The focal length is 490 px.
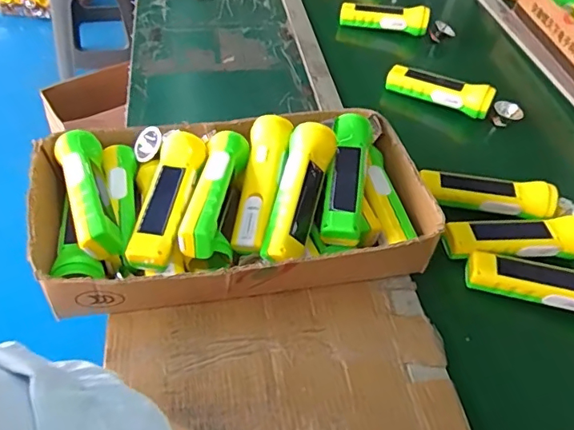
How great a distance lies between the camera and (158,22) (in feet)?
2.94

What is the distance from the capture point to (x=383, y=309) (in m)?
0.54

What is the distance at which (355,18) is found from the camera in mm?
949

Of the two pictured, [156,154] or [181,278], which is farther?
[156,154]

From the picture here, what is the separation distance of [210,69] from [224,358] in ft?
1.70

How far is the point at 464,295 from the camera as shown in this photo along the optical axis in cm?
57.3

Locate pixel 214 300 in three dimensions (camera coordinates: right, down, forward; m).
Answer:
(-0.078, 0.092, 0.519)

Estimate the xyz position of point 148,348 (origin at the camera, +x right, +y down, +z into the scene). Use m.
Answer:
(-0.140, 0.135, 0.483)

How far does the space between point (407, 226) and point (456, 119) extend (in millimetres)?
340

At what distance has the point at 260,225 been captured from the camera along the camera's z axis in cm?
51.5

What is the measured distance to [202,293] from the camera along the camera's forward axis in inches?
19.89

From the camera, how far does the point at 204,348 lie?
1.595ft

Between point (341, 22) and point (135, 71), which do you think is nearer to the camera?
point (135, 71)

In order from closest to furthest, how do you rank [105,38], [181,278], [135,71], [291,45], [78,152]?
[181,278]
[78,152]
[135,71]
[291,45]
[105,38]

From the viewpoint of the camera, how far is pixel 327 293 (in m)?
0.54

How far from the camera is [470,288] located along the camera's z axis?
22.64 inches

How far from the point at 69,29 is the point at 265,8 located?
3.127 feet

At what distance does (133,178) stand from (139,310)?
160 mm

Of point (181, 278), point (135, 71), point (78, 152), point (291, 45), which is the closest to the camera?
point (181, 278)

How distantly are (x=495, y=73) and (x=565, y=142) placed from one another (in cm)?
24.8

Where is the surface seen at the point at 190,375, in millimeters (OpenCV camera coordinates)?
(-94, 156, 468)

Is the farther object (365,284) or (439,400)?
(365,284)

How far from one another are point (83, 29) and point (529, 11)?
168.7 centimetres
